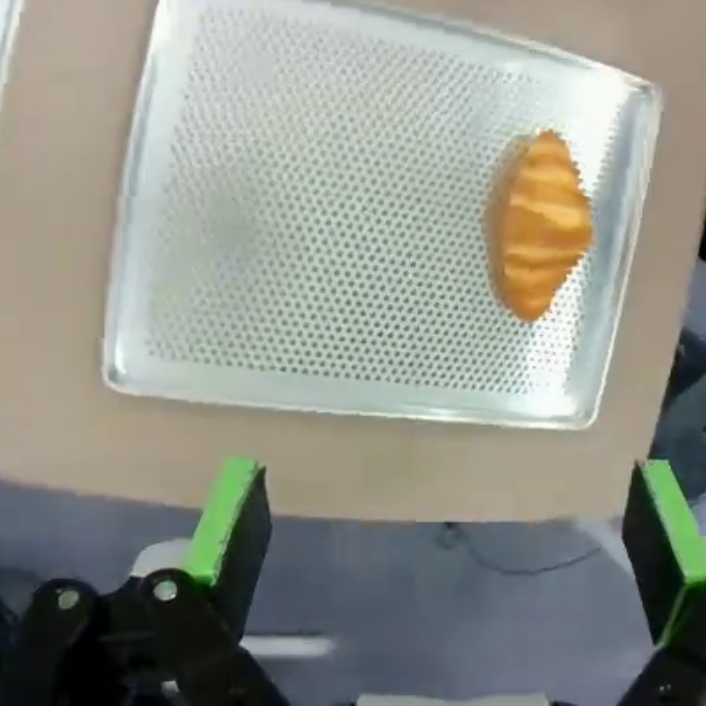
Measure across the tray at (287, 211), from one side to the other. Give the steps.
True size: about 30.8 cm
Edges: (341, 415), (415, 17)
Size in the image = sqrt((415 - 341)^2 + (415 - 17)^2) = 405 px
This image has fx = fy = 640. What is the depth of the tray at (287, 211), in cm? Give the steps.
Depth = focal length * true size / size in the image = 640 * 30.8 / 405 = 48.7 cm
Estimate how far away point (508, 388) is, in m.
0.531
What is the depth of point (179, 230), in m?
0.425
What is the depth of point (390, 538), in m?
1.526
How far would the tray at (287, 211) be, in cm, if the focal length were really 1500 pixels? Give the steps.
Depth = focal length * true size / size in the image = 1500 * 30.8 / 405 = 114.1 cm
